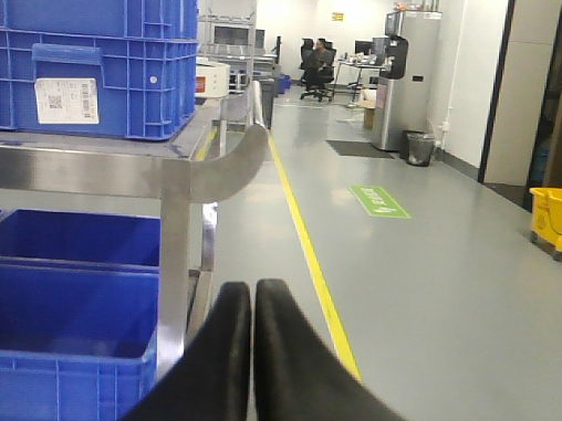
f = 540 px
camera range to the spot at pixel <497, 293>:
2.59 metres
the spot at pixel <38, 238> camera depth:
1.35 metres
distance the spot at pixel <537, 225> to the spot at pixel <384, 388>:
1.97 metres
the spot at pixel <537, 239> vs the spot at pixel <155, 39> nearer:
the spot at pixel <155, 39>
